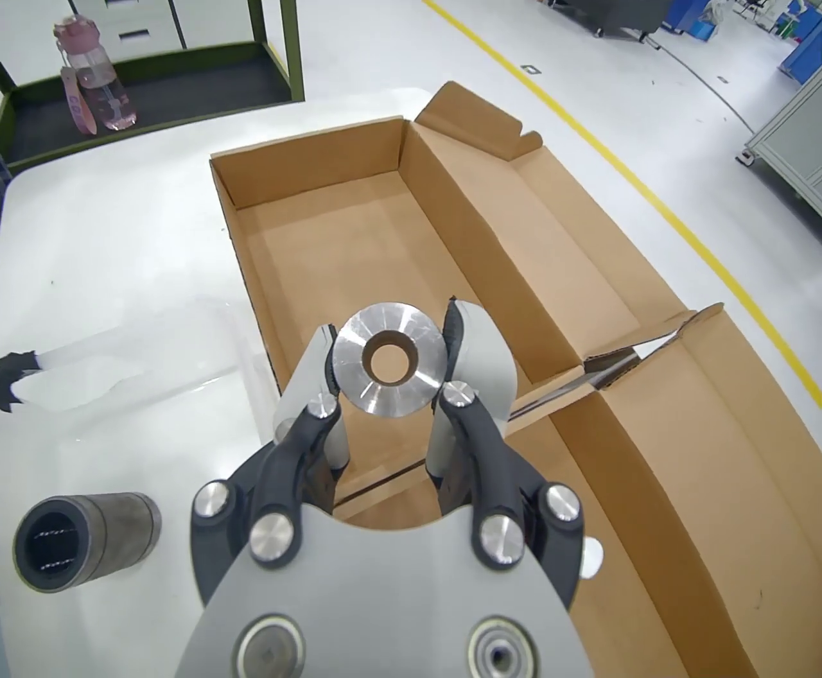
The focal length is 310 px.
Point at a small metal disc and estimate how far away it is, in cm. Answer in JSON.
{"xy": [392, 323], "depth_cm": 11.5}
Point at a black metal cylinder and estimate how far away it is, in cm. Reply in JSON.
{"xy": [75, 540], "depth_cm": 17.0}
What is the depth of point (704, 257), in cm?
132.1
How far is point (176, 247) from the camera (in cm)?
32.1
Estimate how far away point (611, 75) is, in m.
2.08
